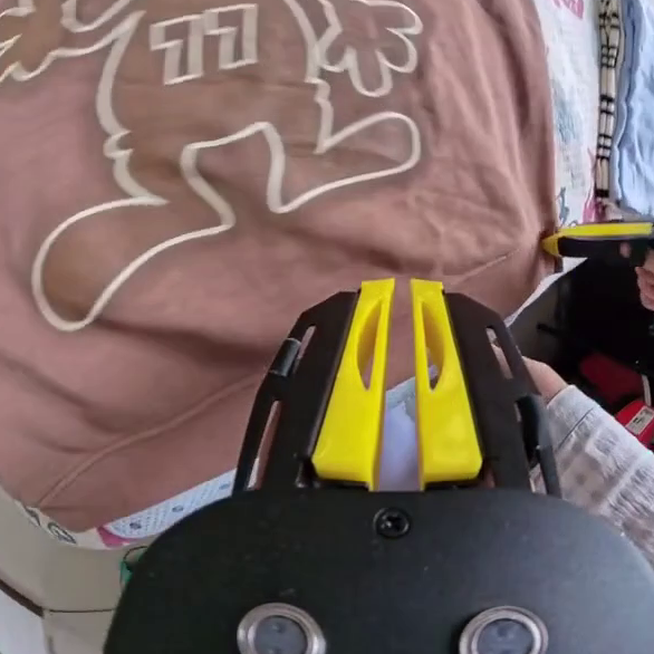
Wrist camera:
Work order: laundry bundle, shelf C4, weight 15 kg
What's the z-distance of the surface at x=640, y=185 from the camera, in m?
0.267
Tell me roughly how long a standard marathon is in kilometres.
A standard marathon is about 42.2 kilometres long.
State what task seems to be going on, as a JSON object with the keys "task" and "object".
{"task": "handling a garment with two grippers, possibly to fold or straighten it", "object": "brown garment with a white outline print"}
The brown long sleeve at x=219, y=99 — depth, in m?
0.134
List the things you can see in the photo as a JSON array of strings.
["brown garment with white outline print", "black gripper with yellow fingers", "second yellow-tipped gripper", "white patterned cloth", "black and white striped fabric", "light blue fabric", "light grey sleeve", "hand"]
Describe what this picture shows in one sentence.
A black gripper with yellow fingers is held over a brown garment with a white outline cartoon print, spread out on a patterned cloth, with a second yellow-tipped gripper at the right.
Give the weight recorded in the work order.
The recorded weight is 15 kg.
